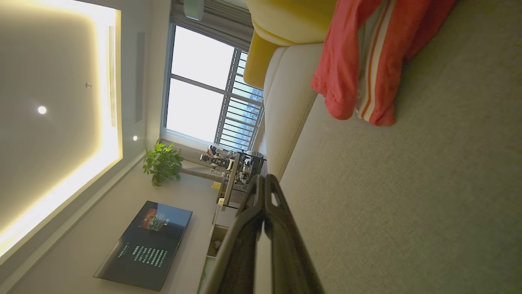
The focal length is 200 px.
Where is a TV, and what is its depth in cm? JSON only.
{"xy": [136, 263], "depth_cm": 234.5}
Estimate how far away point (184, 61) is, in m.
3.790
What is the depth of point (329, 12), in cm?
48.7
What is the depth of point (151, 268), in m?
2.349
